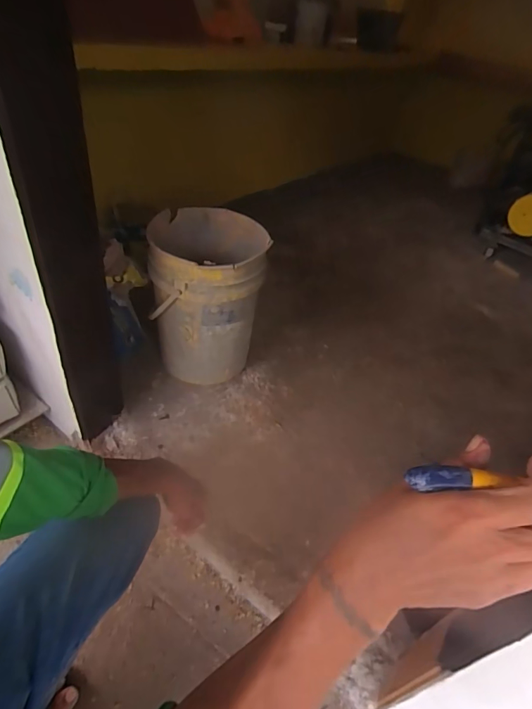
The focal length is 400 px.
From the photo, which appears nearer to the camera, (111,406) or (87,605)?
(87,605)

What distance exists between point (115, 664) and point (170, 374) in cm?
65.3

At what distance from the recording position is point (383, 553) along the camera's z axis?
251 millimetres

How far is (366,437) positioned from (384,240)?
1.360 metres

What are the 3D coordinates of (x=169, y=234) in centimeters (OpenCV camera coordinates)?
(-25.4, -31.5, 106.1)

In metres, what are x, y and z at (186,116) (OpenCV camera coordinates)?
(-0.268, -0.801, 1.359)

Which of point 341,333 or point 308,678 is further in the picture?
point 341,333

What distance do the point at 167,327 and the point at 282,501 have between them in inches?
20.08

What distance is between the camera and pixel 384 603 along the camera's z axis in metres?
0.256

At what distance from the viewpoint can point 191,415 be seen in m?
1.071

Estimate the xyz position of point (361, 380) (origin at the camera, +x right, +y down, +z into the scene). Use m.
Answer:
(0.303, 0.084, 1.284)

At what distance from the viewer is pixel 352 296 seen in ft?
5.609

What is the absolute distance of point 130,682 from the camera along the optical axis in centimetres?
70.8

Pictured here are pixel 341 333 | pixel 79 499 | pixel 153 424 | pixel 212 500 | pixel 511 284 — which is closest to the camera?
pixel 79 499

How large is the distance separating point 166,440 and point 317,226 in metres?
1.480

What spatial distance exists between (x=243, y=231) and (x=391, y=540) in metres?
0.985

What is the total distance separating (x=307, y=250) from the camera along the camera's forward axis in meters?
1.926

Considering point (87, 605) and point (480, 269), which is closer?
point (87, 605)

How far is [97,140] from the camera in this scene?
1424 millimetres

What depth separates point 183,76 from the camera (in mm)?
1212

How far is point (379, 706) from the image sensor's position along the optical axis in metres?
0.666

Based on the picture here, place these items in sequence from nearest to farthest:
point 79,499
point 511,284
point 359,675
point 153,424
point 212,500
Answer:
point 79,499
point 359,675
point 212,500
point 153,424
point 511,284

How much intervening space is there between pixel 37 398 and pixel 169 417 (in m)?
0.315
